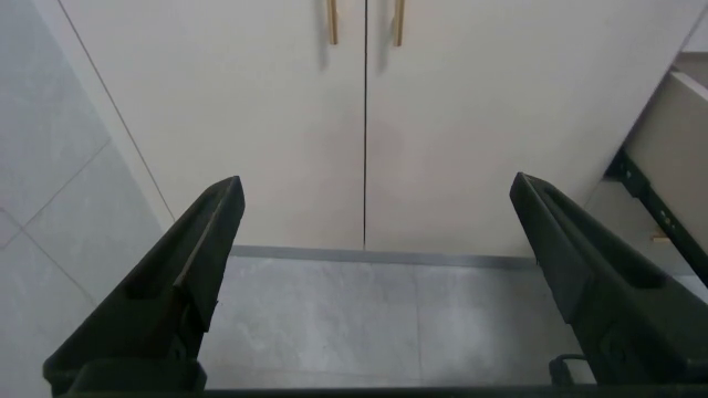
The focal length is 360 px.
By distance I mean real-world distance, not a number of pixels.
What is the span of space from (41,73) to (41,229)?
210 millimetres

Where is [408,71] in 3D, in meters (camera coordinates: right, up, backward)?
(0.081, 0.185, -0.501)

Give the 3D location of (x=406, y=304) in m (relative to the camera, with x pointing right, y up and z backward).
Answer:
(0.127, -0.229, -0.824)

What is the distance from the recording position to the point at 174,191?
27.34 inches

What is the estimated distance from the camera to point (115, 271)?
25.20 inches

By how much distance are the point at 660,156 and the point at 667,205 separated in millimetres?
70

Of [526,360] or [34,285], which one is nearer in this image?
[34,285]

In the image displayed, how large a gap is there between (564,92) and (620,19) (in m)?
0.102

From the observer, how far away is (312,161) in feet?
2.051

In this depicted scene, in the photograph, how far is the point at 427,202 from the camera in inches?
26.86

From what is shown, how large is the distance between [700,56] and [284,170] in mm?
633

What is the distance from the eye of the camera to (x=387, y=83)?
515 mm

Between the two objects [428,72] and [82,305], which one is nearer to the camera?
[428,72]

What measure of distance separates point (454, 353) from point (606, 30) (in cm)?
61.8

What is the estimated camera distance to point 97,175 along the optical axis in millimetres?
586

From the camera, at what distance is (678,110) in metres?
0.474

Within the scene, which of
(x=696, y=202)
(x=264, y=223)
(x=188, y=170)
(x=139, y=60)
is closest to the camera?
(x=696, y=202)

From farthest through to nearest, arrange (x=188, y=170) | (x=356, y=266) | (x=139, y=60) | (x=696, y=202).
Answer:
(x=356, y=266) > (x=188, y=170) > (x=139, y=60) > (x=696, y=202)

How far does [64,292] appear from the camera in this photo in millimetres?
537

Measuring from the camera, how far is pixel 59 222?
52.0cm

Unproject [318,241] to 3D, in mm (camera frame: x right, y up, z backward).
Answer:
(-71, -81, -784)

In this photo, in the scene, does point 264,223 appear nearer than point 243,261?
Yes

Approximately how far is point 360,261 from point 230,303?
31.8 cm
